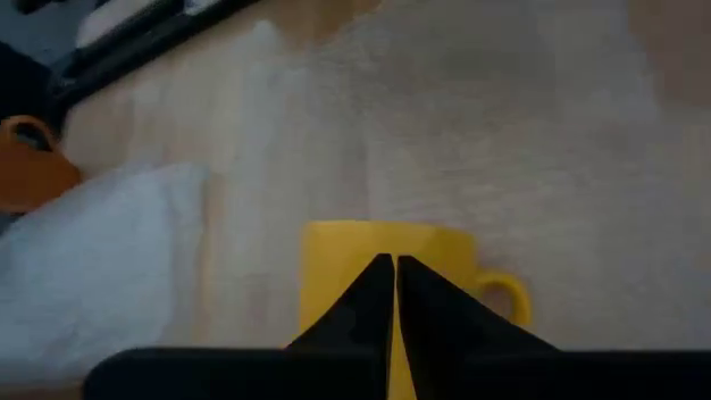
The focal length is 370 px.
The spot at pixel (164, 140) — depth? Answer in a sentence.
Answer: The z-distance from the camera to the spot at pixel (164, 140) is 16.0 inches.
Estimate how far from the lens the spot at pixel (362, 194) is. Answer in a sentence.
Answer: The picture puts the spot at pixel (362, 194) at a depth of 10.7 inches.
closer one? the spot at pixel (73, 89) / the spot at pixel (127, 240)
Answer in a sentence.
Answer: Looking at the spot at pixel (73, 89) and the spot at pixel (127, 240), what sits nearer the lens is the spot at pixel (127, 240).
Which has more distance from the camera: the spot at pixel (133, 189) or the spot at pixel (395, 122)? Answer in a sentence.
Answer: Comparing the spot at pixel (395, 122) with the spot at pixel (133, 189), the object at greater depth is the spot at pixel (133, 189).
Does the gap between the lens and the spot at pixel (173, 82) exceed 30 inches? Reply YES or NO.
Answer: NO.
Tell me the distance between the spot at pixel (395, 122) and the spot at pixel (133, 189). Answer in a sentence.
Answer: The spot at pixel (133, 189) lies at a distance from the spot at pixel (395, 122) of about 10.9 inches.
